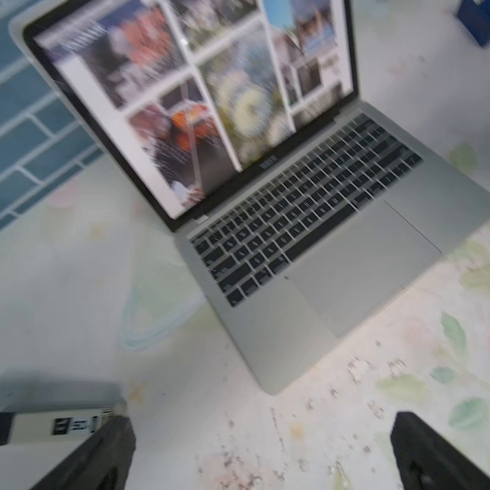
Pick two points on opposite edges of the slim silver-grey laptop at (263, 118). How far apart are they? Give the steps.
True size ≈ 29.4 cm
Endpoints: (150, 203), (354, 50)
Size in the image = √((354 − 150)² + (203 − 50)²) = 255 px
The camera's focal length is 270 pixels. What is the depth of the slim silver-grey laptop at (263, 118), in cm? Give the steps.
Depth = focal length × true size ÷ size in the image = 270 × 29.4 ÷ 255 = 31.1 cm
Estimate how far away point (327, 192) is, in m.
0.320
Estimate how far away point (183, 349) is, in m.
0.295
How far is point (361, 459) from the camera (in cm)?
23.8
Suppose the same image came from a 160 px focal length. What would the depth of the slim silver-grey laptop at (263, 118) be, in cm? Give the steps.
Depth = focal length × true size ÷ size in the image = 160 × 29.4 ÷ 255 = 18.4 cm
